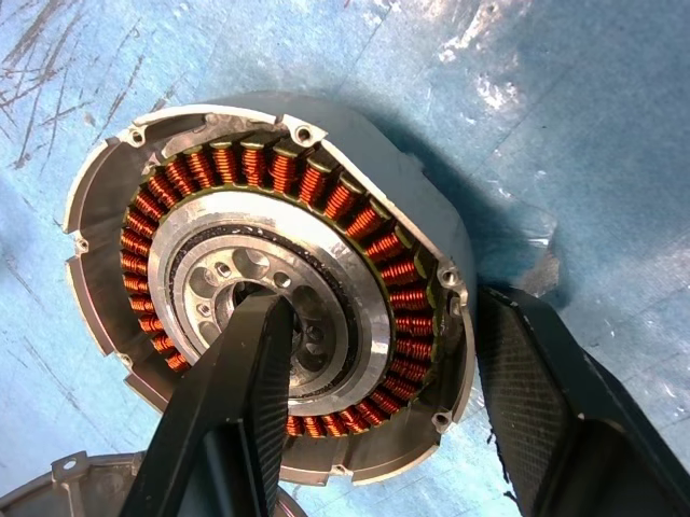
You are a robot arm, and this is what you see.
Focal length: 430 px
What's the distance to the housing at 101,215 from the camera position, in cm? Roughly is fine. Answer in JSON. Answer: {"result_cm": 10}
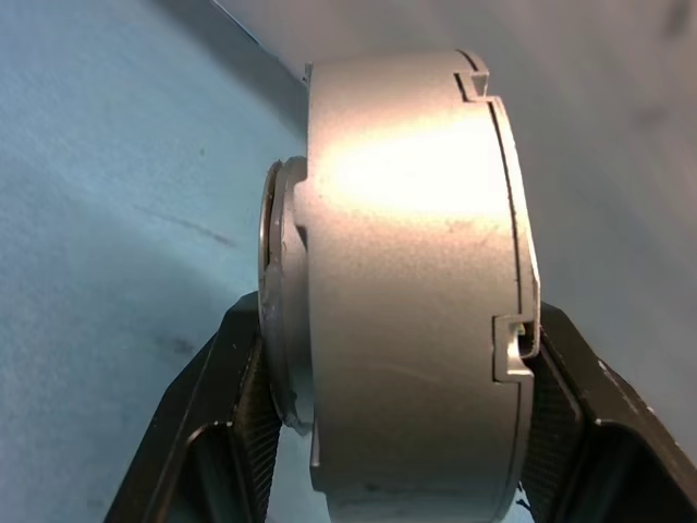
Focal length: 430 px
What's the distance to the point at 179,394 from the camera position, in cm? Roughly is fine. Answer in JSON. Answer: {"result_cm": 7}
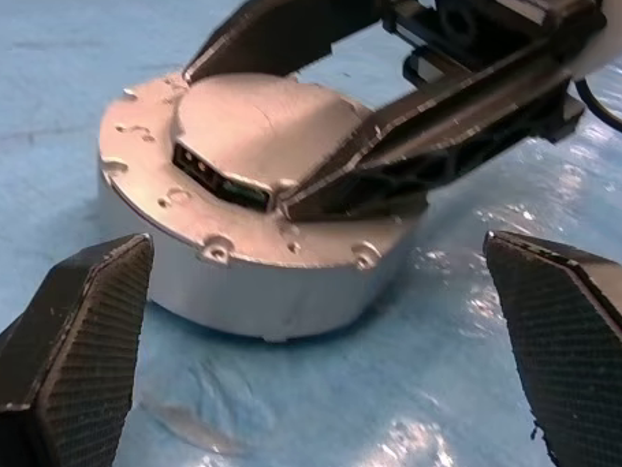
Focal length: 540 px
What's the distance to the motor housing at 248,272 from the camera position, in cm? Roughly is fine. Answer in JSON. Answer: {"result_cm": 12}
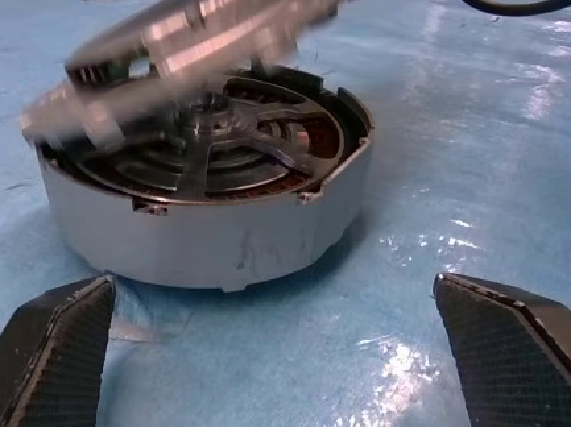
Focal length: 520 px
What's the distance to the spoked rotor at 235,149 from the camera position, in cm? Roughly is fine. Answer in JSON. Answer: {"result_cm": 14}
